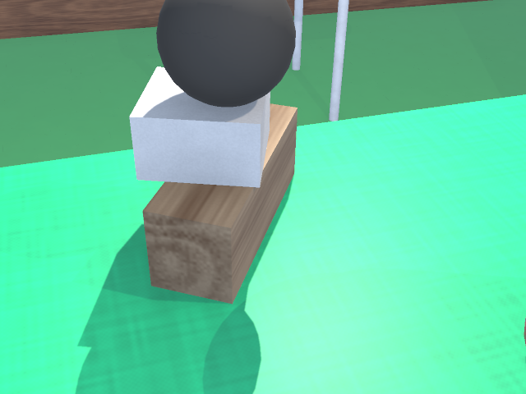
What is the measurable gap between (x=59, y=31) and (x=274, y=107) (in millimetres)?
2419

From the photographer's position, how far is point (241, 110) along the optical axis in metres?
0.207

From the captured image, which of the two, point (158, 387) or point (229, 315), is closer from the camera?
point (158, 387)

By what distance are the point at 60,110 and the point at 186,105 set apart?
1.871 metres

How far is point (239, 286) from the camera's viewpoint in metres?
0.219

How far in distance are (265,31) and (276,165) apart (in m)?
0.068

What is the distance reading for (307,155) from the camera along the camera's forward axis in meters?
0.291

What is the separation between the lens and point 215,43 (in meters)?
0.180

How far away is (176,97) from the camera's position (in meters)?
0.214

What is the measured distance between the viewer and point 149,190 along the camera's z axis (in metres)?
0.267

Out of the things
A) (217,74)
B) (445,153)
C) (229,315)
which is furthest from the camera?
(445,153)

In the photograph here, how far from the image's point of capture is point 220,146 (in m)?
0.205

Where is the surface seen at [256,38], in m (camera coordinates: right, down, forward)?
(-0.002, -0.045, 0.182)

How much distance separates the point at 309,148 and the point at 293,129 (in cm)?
3.7

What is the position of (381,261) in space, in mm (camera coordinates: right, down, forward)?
(43, 23, 232)

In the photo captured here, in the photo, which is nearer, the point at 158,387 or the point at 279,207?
the point at 158,387

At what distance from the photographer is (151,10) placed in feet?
8.252

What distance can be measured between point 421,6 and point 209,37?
2827 mm

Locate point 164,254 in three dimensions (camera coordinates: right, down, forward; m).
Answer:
(-0.032, 0.019, 0.210)

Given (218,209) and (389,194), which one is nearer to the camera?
(218,209)

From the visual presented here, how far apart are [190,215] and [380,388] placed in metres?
0.076

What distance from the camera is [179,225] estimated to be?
20.1 cm

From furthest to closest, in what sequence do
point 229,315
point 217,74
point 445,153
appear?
point 445,153, point 229,315, point 217,74
